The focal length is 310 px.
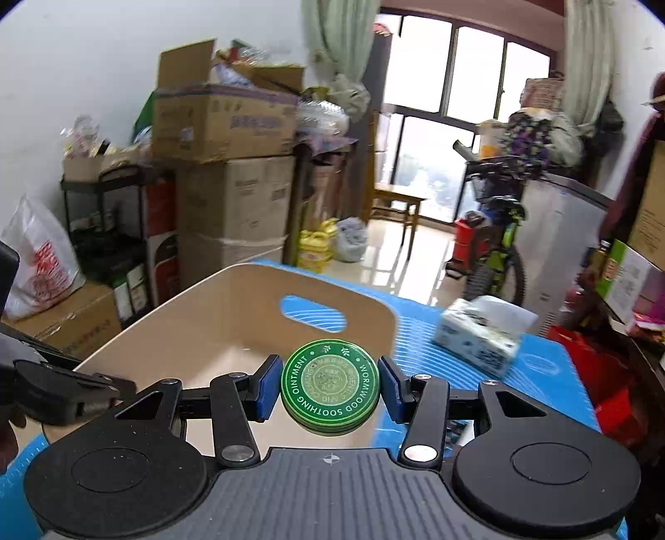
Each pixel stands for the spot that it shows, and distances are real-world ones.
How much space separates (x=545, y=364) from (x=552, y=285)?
984 mm

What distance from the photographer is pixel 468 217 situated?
6.634ft

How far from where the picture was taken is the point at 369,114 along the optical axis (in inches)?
71.35

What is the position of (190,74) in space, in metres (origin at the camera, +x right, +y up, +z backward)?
(-0.397, 0.615, -0.652)

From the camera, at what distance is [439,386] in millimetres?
87

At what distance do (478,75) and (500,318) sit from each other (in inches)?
121.13

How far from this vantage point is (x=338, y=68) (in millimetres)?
1553

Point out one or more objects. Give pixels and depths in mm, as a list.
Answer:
- bin [216,332]: 353 mm
- round green ointment tin [331,386]: 121 mm
- tissue pack [482,332]: 422 mm

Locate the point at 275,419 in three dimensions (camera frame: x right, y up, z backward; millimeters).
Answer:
(-59, -134, -307)

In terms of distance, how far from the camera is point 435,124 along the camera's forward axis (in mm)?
2634

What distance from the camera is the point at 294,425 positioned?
305 millimetres

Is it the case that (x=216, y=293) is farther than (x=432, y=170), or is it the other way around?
(x=432, y=170)

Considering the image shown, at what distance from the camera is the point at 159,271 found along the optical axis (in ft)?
3.530

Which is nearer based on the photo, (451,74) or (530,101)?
(530,101)

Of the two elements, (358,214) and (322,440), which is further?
(358,214)

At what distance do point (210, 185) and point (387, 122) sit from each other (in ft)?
7.085

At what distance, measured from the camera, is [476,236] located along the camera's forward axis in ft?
5.107

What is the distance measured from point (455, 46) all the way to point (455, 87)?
47.2cm
